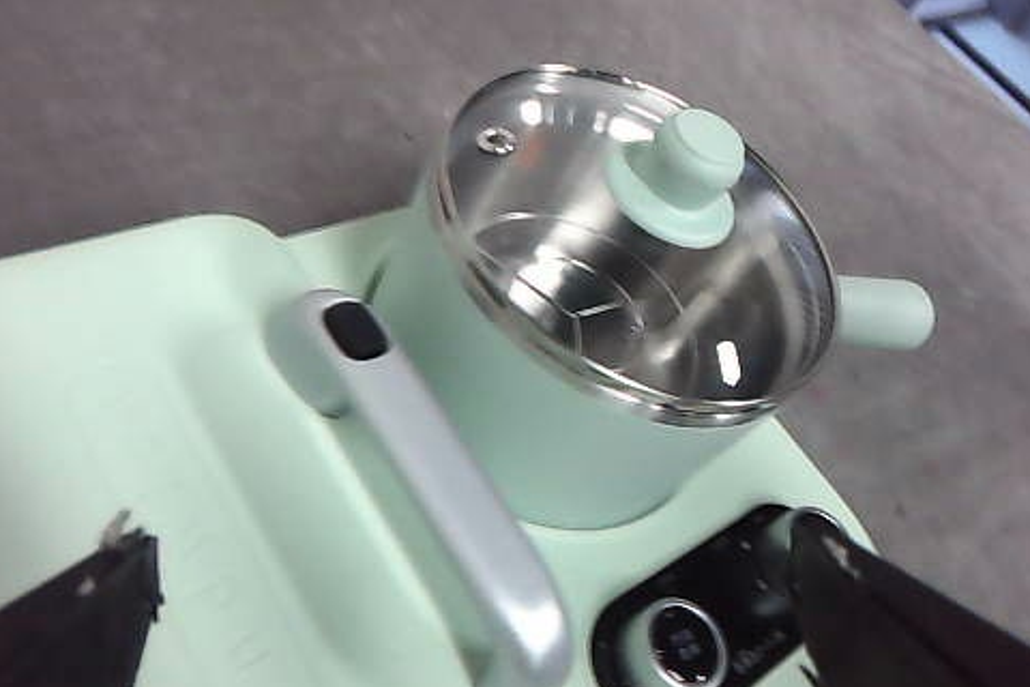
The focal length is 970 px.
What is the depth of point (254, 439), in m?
0.302
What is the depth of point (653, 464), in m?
0.327
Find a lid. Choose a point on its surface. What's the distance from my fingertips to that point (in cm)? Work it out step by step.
Where the fingertips would meet: at (483, 557), depth ≈ 12.3 cm
Lid: at (719, 245), depth ≈ 35.3 cm
Ahead = object depth − fingertip depth = 35.3 − 12.3 = 23.0 cm
Right of the fingertips ≈ 8.8 cm
Down from the fingertips ≈ -5.8 cm
Total distance = √(ahead² + right² + down²) = √(23.0² + 8.8² + (-5.8)²) = 25.3 cm
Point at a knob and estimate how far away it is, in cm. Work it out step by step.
Position in the image: (670, 638)
Edges: (626, 680), (716, 625)
Span in the image = √((716 − 626)² + (680 − 625)²) = 105 px
Actual span ≈ 3.7 cm
Distance = focal length × actual span ÷ span in the image = 970 × 3.7 ÷ 105 = 34.2 cm
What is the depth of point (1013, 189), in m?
0.785
